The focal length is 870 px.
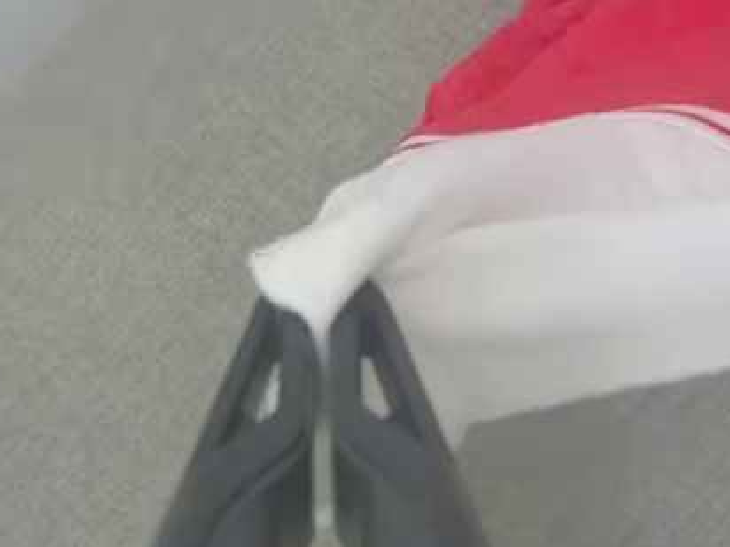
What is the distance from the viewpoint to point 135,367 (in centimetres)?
32.8

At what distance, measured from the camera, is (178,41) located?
379 mm

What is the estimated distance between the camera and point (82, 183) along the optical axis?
36.9 centimetres

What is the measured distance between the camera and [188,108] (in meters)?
0.361

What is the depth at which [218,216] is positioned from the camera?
1.103ft

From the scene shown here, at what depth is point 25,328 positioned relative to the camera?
0.354m

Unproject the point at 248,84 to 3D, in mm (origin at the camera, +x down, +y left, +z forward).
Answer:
(-78, 49, 354)

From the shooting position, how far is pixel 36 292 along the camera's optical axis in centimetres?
35.7

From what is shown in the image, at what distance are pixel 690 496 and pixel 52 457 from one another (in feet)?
0.740

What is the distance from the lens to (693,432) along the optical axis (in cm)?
26.4

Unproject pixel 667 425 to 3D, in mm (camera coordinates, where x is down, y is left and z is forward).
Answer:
(47, -92, 267)

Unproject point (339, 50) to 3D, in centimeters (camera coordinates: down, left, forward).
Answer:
(-8.9, 1.1, 34.3)

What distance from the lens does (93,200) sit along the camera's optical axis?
1.189ft

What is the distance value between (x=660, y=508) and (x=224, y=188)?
0.195 meters
